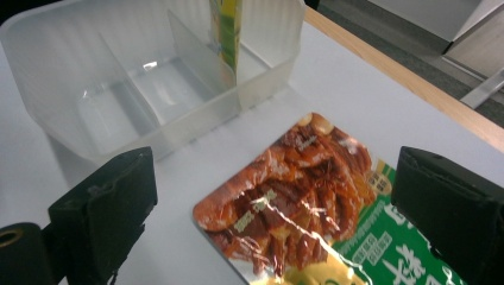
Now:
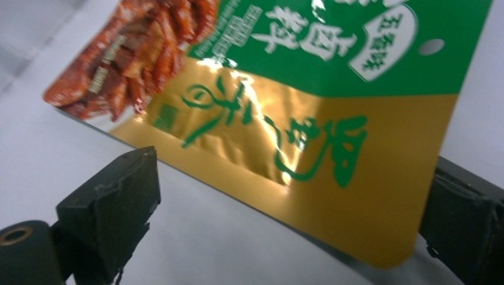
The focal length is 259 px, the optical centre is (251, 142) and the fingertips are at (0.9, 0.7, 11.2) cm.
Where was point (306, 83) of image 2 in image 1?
out of view
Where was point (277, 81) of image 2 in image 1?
out of view
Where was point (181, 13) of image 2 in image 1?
[328, 203]
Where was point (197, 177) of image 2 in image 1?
out of view
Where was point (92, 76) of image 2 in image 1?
[239, 215]
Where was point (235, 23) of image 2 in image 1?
[371, 240]
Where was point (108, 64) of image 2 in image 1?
[256, 212]
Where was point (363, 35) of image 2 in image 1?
out of view
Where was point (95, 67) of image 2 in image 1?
[244, 207]
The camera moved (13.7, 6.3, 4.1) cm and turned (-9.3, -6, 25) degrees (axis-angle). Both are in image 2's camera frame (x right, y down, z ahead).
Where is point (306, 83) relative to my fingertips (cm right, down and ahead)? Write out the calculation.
In image 1: out of view, so can't triangulate
Estimated depth ≈ 12.4 cm
Right of the camera = (x - centre x) * depth / focal length = (306 - 251) * 12.4 / 259 = 2.6 cm
Down from the camera = (y - centre y) * depth / focal length = (83 - 142) * 12.4 / 259 = -2.8 cm
Offset = (right, down, depth) - fingertips = (2.6, -2.8, 12.4) - (0.9, 0.7, 11.2) = (1.7, -3.5, 1.2) cm
Between the fingers? no
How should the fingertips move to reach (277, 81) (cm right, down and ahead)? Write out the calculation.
In image 1: out of view, so can't triangulate
Estimated depth ≈ 12.8 cm
Right of the camera = (x - centre x) * depth / focal length = (277 - 251) * 12.8 / 259 = 1.3 cm
Down from the camera = (y - centre y) * depth / focal length = (81 - 142) * 12.8 / 259 = -3.0 cm
Offset = (right, down, depth) - fingertips = (1.3, -3.0, 12.8) - (0.9, 0.7, 11.2) = (0.4, -3.7, 1.6) cm
Between the fingers? no
